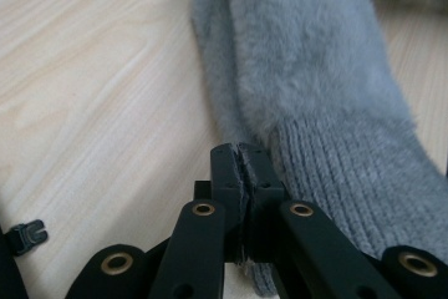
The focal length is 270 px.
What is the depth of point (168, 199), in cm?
15.0
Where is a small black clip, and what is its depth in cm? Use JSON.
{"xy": [25, 236], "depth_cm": 12.4}
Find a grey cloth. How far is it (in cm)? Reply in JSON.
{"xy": [305, 96], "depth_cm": 12.1}
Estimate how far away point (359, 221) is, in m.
0.093
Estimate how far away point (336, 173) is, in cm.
10.0
